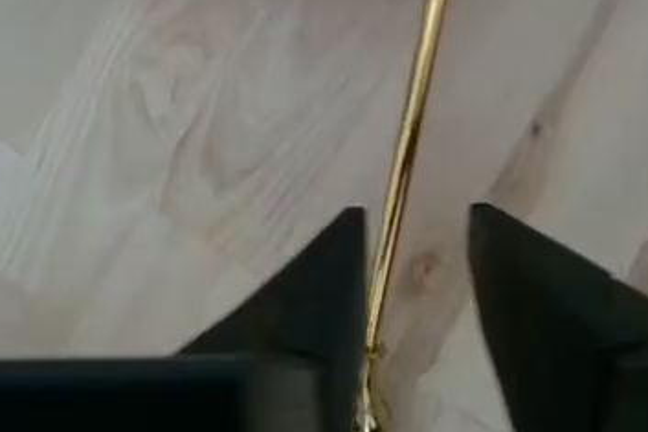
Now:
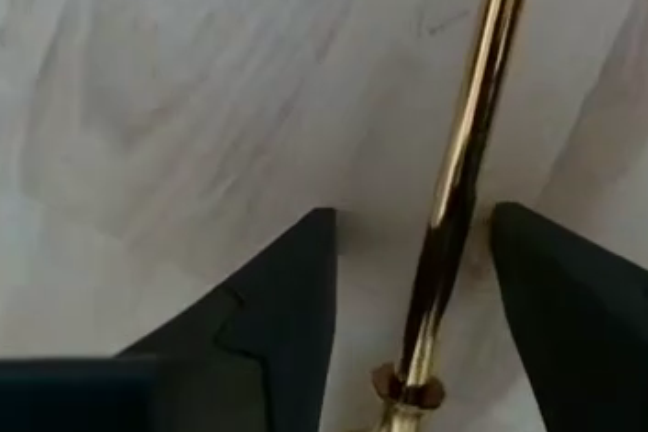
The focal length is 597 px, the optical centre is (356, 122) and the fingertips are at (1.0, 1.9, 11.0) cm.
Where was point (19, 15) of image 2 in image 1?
[173, 110]
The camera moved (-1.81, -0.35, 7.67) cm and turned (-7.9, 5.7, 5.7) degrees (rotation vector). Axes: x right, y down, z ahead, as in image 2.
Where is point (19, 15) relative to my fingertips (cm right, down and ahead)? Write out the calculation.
Same point in image 1: (173, 110)
Lens distortion: small
Without the rotation = (173, 110) rotated by (7.9, -5.7, -5.7) degrees = (99, 47)
Disparity in x = 99 - 19 = 80 px
Pixels from centre = 99 - 356 = -257 px
Depth = (focal length · move right - pixels from centre · move ahead) / disparity = (597 · (-1.81) - (-257) · 7.67) / 80 = (-1080.57 - (-1971.19)) / 80 = 890.62 / 80 = 11.1 cm
Right of the camera = (x - centre x) · depth / focal length = (19 - 356) · 11.1 / 597 = -6.3 cm
Down from the camera = (y - centre y) · depth / focal length = (15 - 122) · 11.1 / 597 = -2.0 cm
From the fingertips = (right, down, depth) - fingertips = (-6.3, -2.0, 11.1) - (1.0, 1.9, 11.0) = (-7.3, -3.9, 0.1) cm
Would closing now pinch that exact spot? no
